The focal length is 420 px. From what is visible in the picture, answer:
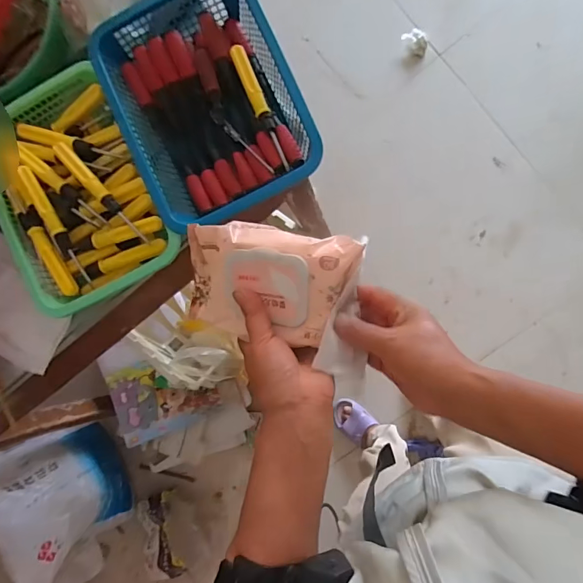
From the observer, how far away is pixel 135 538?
137.9 centimetres

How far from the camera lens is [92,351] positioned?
2.636ft

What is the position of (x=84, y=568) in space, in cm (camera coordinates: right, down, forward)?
(-61.2, 82.8, 121.6)

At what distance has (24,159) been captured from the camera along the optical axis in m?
0.582

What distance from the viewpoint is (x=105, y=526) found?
1.287 meters

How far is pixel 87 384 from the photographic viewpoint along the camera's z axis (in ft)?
4.265

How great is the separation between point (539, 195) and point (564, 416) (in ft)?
3.704

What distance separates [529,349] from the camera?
3.987 feet

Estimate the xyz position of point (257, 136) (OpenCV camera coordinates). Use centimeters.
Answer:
(-4.2, -20.0, 57.3)

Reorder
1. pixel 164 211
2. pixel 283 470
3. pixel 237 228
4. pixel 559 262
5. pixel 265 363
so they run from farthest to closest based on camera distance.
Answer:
1. pixel 559 262
2. pixel 164 211
3. pixel 237 228
4. pixel 265 363
5. pixel 283 470

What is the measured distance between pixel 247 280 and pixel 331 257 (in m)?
0.077

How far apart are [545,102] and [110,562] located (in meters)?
2.117

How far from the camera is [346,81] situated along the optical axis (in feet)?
4.689

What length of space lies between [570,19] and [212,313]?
4.861 ft

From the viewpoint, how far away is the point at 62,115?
635 mm

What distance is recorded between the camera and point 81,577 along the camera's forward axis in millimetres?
1200

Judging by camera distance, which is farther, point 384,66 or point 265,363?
point 384,66

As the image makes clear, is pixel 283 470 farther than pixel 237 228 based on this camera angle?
No

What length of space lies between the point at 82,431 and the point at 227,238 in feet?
4.012

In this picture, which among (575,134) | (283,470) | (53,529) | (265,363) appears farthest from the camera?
(575,134)

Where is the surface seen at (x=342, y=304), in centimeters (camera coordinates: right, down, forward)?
(4.5, 1.2, 35.9)

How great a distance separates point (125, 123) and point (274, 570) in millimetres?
532

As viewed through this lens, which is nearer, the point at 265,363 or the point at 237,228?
the point at 265,363
